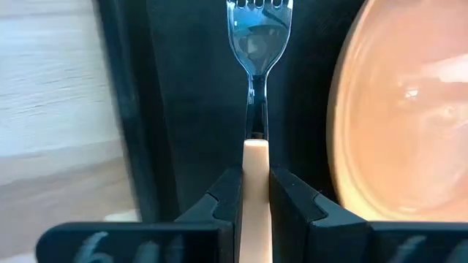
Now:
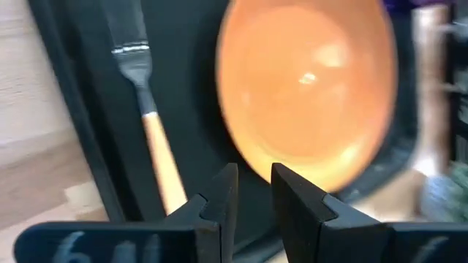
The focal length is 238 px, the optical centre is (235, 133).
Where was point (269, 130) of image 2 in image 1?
[377, 170]
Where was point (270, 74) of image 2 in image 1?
[396, 92]
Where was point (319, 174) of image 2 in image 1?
hidden
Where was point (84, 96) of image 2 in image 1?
[142, 102]
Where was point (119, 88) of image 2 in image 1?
[189, 92]
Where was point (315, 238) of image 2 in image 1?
on the gripper
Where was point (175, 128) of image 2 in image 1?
hidden
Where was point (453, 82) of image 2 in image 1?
out of view
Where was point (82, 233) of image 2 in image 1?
on the gripper
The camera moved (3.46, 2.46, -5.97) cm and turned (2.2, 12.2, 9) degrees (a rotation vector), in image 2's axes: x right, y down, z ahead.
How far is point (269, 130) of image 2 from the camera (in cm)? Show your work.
Same point in image 1: (377, 170)
Lens distortion: small
Corrected for the turn = (377, 170) rotated by (-2.2, -12.2, -9) degrees = (320, 158)
Parallax in x = 320 - 269 = 51 px
Pixels from centre = 320 - 235 = 85 px
Depth = (focal length × move right - pixels from centre × move ahead) / parallax = (238 × 3.46 - 85 × (-5.97)) / 51 = (823.48 - (-507.45)) / 51 = 1330.93 / 51 = 26.1 cm
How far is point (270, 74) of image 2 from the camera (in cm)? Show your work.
Same point in image 1: (396, 92)
Lens distortion: small
Corrected for the turn = (396, 92) rotated by (-2.2, -12.2, -9) degrees = (323, 87)
Parallax in x = 323 - 270 = 53 px
Pixels from centre = 323 - 235 = 88 px
Depth = (focal length × move right - pixels from centre × move ahead) / parallax = (238 × 3.46 - 88 × (-5.97)) / 53 = (823.48 - (-525.36)) / 53 = 1348.84 / 53 = 25.4 cm
